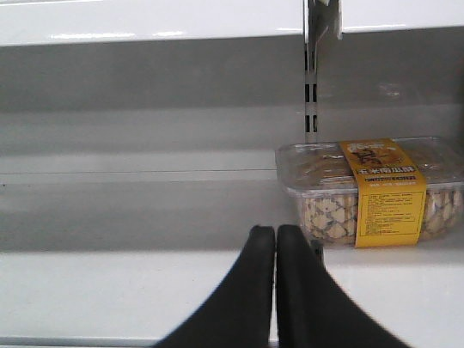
Query: Estimate the yellow label @ (390, 181)'s real width, not how big it looks in the image. No need to be exact. Don't use digits.
Result: Seven centimetres
